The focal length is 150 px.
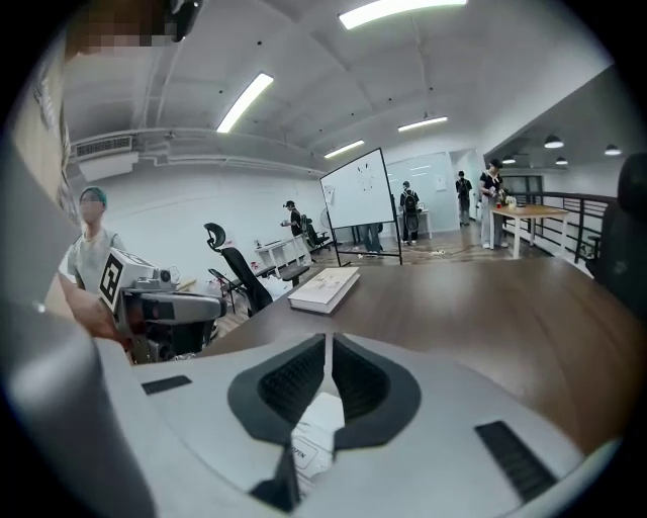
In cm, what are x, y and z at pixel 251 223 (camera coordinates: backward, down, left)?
(-332.8, -86.4, 180.2)

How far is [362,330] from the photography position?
0.339 meters

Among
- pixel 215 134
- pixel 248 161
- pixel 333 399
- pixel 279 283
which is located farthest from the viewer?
pixel 248 161

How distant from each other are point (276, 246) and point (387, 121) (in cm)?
475.7

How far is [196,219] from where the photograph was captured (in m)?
2.347

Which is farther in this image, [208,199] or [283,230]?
[283,230]

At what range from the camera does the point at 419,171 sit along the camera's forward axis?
3.702 metres

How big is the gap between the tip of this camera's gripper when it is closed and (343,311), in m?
0.349

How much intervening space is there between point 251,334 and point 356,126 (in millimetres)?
5132

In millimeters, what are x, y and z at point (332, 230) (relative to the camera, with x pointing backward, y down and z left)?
(-2684, -527, -80)

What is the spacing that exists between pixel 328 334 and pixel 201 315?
0.941 ft

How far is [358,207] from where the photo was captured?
2.057 m

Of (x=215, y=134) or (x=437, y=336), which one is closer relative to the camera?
(x=437, y=336)

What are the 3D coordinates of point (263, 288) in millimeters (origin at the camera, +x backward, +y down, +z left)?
(-1040, 210, 463)

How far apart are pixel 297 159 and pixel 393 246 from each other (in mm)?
3851

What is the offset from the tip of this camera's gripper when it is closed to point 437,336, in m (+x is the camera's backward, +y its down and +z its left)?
(-0.147, 0.104, -0.231)

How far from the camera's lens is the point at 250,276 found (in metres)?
0.964

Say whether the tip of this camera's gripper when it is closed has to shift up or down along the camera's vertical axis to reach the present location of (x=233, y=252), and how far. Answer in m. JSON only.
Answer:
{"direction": "up", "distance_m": 0.099}

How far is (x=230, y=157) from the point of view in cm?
238.7

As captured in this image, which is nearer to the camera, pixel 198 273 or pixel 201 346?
pixel 201 346

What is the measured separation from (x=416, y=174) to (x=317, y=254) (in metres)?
3.871

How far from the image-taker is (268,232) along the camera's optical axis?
12.178 ft

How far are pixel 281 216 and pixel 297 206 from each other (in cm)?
77.4

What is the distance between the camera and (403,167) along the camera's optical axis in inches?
152.93

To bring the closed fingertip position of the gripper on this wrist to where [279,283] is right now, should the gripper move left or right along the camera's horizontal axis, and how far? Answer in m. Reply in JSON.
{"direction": "left", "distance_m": 0.462}

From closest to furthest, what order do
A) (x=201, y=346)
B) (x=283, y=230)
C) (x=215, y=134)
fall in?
(x=201, y=346) < (x=215, y=134) < (x=283, y=230)

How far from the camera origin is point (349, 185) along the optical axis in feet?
6.644
